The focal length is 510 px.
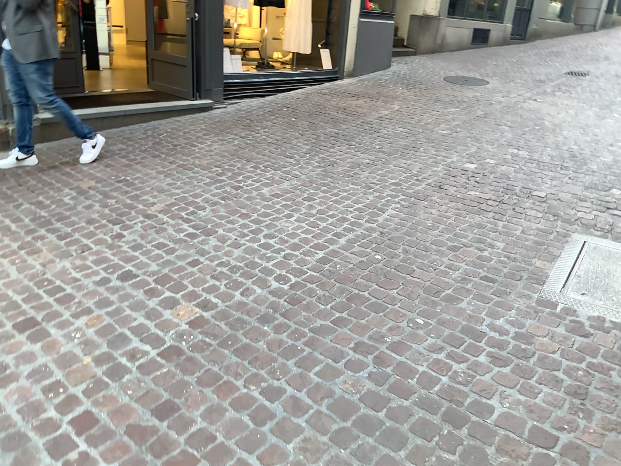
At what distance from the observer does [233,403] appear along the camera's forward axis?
75.7 inches

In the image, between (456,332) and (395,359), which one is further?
(456,332)

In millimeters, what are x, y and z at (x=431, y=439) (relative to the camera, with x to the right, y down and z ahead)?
(436, 710, 1776)

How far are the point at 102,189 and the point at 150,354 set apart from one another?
6.85 ft

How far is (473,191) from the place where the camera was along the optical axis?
3.97m

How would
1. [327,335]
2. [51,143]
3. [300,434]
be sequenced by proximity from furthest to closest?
[51,143]
[327,335]
[300,434]

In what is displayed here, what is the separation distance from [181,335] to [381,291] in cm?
102

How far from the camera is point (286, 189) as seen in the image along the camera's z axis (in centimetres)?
394

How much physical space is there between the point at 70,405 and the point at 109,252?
123cm

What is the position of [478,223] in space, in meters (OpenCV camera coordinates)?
(1.15, -0.07, 3.44)

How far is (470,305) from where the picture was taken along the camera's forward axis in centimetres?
252

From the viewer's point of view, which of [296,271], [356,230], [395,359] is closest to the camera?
[395,359]

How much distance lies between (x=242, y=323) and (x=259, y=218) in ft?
3.89

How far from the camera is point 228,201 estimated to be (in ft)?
12.1

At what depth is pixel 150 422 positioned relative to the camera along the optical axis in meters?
1.83

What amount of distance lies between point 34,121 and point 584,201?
14.3ft

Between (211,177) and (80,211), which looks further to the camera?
(211,177)

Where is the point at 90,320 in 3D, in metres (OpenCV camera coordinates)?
(-1.00, 0.40, 2.39)

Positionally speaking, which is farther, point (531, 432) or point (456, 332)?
point (456, 332)

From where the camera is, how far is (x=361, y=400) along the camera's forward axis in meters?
1.94

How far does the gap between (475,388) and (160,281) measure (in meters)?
1.62

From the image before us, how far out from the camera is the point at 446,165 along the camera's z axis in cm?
454

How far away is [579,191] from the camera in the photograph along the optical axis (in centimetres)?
396
